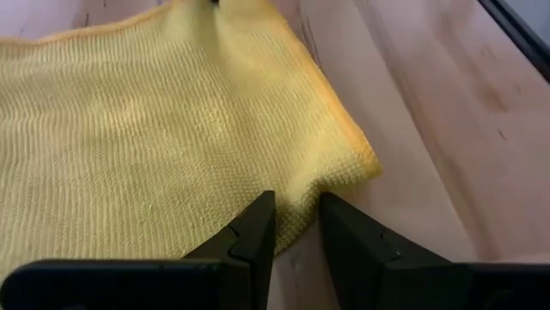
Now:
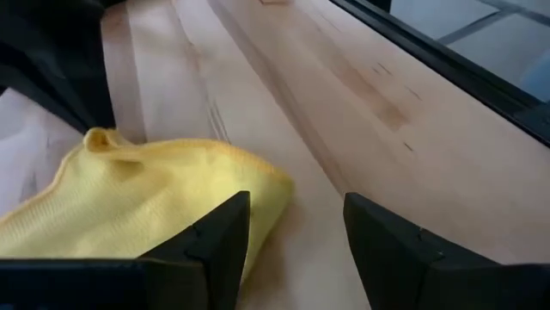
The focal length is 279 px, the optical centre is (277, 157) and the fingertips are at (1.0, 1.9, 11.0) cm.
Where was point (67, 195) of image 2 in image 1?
[138, 43]
